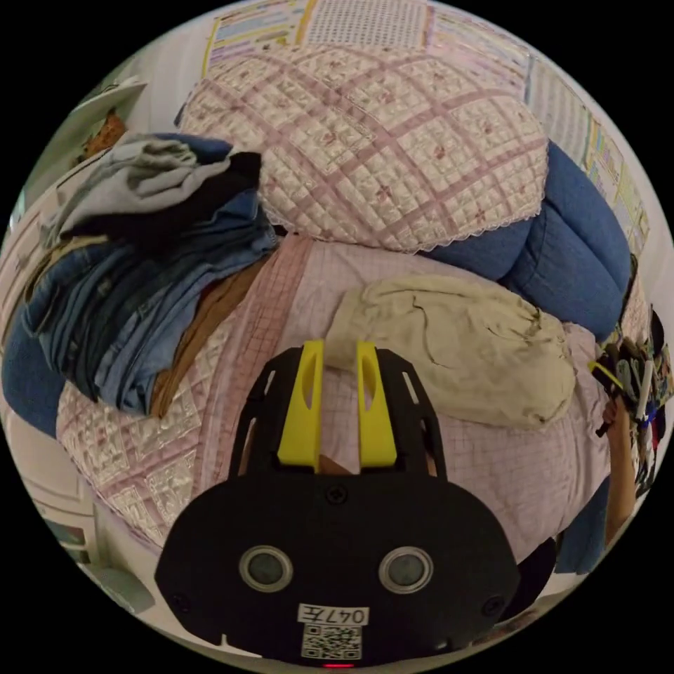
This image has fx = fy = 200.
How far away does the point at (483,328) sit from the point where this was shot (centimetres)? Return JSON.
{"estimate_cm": 56.9}
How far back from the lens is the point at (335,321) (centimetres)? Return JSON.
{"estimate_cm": 51.0}
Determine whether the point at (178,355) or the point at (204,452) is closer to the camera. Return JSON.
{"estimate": "point at (204,452)"}
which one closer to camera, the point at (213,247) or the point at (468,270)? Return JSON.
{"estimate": "point at (213,247)"}
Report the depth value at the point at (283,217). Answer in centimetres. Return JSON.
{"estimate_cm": 60.8}
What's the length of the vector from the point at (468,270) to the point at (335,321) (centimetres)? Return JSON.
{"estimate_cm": 66.6}
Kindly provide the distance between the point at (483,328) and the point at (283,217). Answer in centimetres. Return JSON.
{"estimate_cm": 79.7}
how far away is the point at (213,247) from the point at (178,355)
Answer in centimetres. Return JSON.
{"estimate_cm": 28.8}
